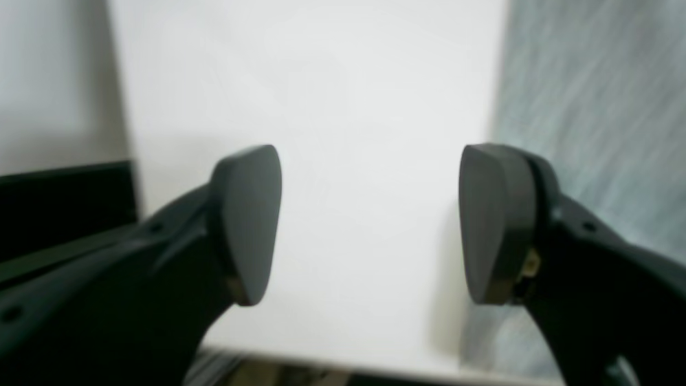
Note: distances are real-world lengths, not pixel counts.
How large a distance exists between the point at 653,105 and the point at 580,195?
0.05 meters

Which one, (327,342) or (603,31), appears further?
(327,342)

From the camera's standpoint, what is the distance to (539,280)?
3.03 inches

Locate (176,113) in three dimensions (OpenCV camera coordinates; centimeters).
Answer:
(-11.8, -5.7, 28.0)

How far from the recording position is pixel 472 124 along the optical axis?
19.1 centimetres

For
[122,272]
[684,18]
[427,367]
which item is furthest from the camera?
[427,367]

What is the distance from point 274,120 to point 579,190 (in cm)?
18.2

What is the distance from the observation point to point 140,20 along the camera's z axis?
0.930ft

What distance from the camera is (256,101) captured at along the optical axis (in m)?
0.25

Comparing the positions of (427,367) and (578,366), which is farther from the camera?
(427,367)

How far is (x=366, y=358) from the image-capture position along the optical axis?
24.1 cm

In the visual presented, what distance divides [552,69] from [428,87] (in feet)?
0.20

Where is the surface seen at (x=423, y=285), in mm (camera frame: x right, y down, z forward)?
(48, 55, 217)

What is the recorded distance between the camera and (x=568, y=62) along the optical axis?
0.560 feet

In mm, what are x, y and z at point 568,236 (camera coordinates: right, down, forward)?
(44, 8, 68)

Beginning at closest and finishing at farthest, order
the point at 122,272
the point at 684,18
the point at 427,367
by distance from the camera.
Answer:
the point at 122,272, the point at 684,18, the point at 427,367

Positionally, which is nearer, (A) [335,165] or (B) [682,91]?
(B) [682,91]

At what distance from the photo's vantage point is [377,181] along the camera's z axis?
0.22 metres

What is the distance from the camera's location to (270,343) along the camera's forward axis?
0.903ft

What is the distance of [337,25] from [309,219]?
120 millimetres

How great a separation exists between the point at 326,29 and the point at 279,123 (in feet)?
0.21

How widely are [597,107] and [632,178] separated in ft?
0.13

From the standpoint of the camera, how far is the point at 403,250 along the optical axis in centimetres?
22.0
